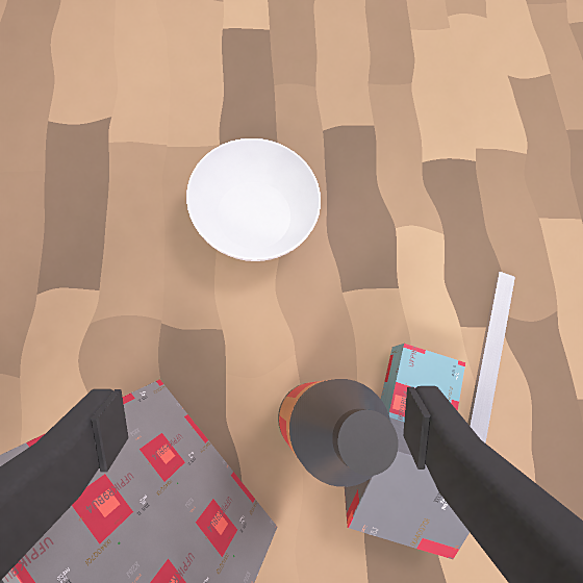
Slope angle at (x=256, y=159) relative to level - 56°
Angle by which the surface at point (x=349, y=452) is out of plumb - 90°
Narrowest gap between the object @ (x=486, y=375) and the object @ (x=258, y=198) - 0.20 m
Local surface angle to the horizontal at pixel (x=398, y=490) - 34°
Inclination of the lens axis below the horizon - 74°
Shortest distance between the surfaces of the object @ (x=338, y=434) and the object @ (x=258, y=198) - 0.11 m
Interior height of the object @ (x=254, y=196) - 0.04 m
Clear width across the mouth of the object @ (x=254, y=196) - 0.12 m
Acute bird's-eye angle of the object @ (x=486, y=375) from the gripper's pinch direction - 71°
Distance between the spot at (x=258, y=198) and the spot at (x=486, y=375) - 0.29 m
